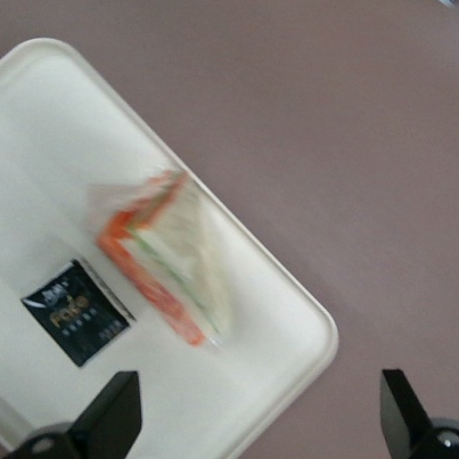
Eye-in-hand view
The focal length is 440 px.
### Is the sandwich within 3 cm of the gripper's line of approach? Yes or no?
No

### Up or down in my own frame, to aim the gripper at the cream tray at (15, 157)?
Up

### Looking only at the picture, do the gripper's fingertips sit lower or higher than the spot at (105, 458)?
Higher

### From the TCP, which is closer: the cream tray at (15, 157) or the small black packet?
The small black packet

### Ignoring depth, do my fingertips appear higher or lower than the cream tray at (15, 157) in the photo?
Lower

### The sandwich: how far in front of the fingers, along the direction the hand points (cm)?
14.6 cm

